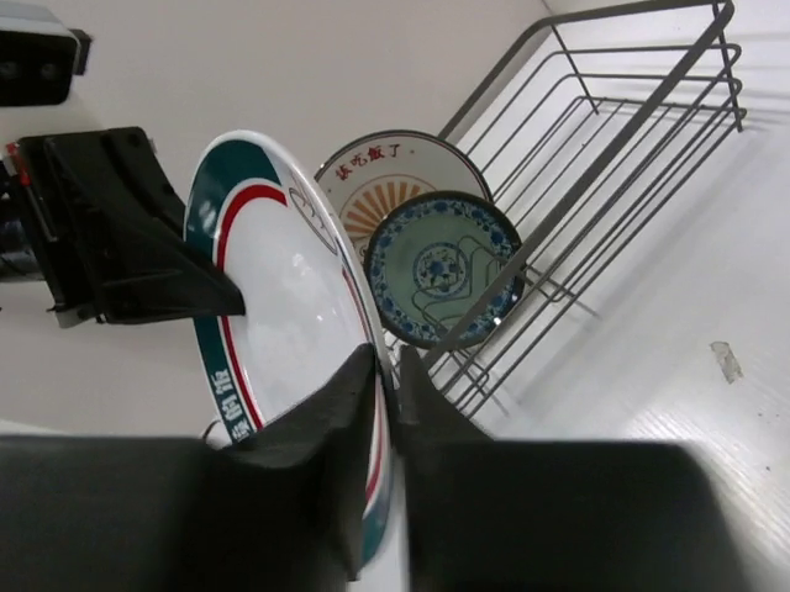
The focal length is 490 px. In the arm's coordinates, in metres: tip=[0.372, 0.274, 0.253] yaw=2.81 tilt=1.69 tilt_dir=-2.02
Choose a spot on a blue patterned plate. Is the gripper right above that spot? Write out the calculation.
Blue patterned plate: pixel (440, 247)
Where the gripper would land: (686, 565)
Offset right in the image ≈ -0.074 m
Offset up in the image ≈ 0.264 m
Image right, in the arm's axes = (cos(yaw), sin(yaw)) = (cos(2.81), sin(2.81)) = (-0.946, 0.326)
Image up, in the arm's axes = (-sin(yaw), cos(yaw)) = (-0.326, -0.946)
Move = offset right × image right + offset up × image up = -0.074 × (-0.946, 0.326) + 0.264 × (-0.326, -0.946) = (-0.016, -0.274) m
New position = tip + move = (0.372, 0.274) + (-0.016, -0.274) = (0.356, 0.000) m
Distance to move = √((-0.016)² + (-0.274)²) = 0.274 m
Lined up (within 0.02 m)? 0.274 ≥ 0.02, so no
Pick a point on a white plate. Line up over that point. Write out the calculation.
White plate: pixel (259, 216)
Where the gripper would land: (686, 565)
Offset right in the image ≈ -0.040 m
Offset up in the image ≈ 0.075 m
Image right, in the arm's axes = (cos(yaw), sin(yaw)) = (cos(2.81), sin(2.81)) = (-0.946, 0.326)
Image up, in the arm's axes = (-sin(yaw), cos(yaw)) = (-0.326, -0.946)
Move = offset right × image right + offset up × image up = -0.040 × (-0.946, 0.326) + 0.075 × (-0.326, -0.946) = (0.013, -0.084) m
New position = tip + move = (0.372, 0.274) + (0.013, -0.084) = (0.385, 0.190) m
Distance to move = √(0.013² + (-0.084)²) = 0.085 m
Lined up before the move (within 0.02 m)? 0.085 ≥ 0.02, so no
